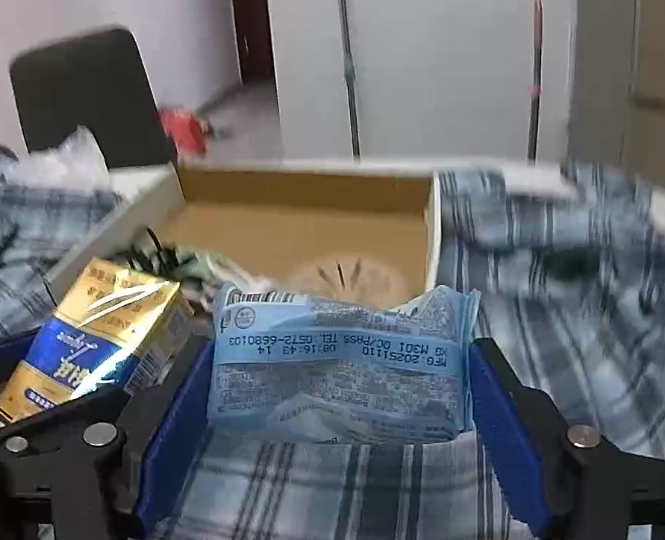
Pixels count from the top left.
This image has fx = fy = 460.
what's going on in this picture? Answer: a gripper with blue-lined fingers holds a light blue plastic packet above a plaid cloth, with a gold and blue pack, an open box and a dark chair around it.
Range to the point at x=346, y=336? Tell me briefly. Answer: About 111 mm.
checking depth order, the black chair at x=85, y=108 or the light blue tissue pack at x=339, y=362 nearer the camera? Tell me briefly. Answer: the light blue tissue pack
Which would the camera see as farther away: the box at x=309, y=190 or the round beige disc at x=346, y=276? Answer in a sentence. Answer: The box is farther.
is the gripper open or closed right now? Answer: partly open, closed around a packet
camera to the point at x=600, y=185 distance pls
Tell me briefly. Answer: About 390 mm from the camera.
